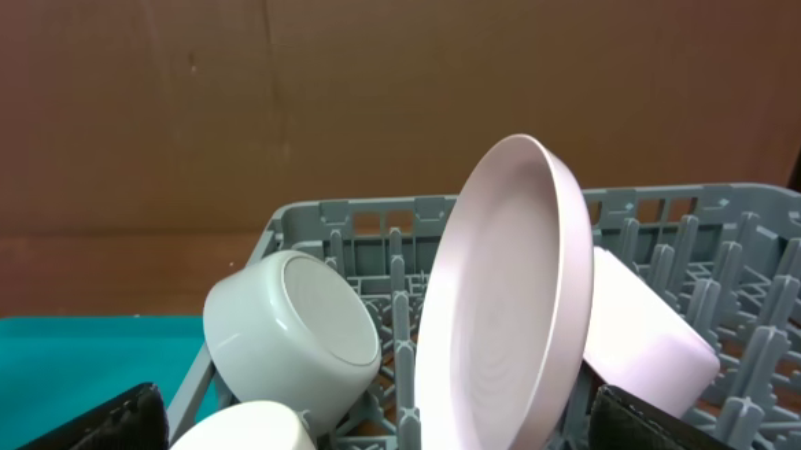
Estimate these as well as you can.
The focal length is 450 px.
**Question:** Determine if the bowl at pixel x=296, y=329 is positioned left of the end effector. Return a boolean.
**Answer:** True

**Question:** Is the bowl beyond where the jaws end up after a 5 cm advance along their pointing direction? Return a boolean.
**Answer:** True

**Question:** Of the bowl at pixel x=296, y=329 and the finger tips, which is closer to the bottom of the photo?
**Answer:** The finger tips

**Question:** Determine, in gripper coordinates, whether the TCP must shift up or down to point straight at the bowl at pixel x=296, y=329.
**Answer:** Down

